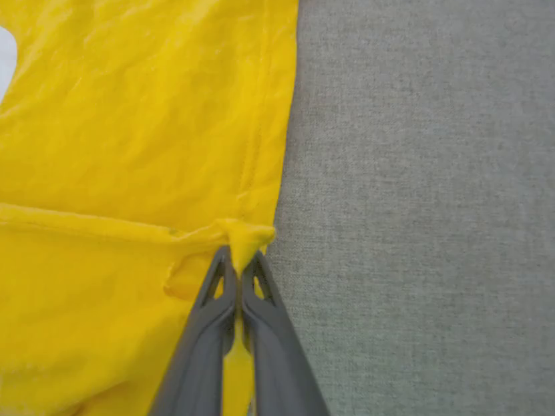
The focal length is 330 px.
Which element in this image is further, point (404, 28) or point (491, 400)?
point (404, 28)

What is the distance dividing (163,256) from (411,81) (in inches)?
5.45

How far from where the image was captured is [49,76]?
14.7 cm

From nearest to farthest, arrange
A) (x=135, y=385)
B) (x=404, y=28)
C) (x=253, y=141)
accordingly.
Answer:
(x=135, y=385) < (x=253, y=141) < (x=404, y=28)

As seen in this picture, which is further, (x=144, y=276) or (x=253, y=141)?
(x=253, y=141)

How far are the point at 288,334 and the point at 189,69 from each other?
0.419 feet

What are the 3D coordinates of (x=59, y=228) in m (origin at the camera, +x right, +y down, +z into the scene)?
(-0.087, 0.008, 0.121)

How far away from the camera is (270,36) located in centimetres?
16.1

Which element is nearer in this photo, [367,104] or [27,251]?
[27,251]

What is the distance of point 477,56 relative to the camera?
0.561 feet

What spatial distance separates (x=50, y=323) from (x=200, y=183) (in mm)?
80

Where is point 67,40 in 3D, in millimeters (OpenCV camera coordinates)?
(-106, -85, 154)

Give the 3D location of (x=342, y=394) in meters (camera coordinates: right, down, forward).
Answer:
(0.024, 0.070, 0.125)

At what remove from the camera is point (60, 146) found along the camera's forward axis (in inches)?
5.41

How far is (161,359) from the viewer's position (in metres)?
0.12

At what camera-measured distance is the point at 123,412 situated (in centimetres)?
11.3

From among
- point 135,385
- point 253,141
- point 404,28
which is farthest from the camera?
point 404,28

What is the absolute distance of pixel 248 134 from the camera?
14.4cm

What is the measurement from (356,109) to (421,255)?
0.07 m

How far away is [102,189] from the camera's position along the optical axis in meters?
0.13

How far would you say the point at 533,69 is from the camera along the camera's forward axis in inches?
6.74

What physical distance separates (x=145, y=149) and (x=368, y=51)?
117 millimetres

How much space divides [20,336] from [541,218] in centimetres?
21.6
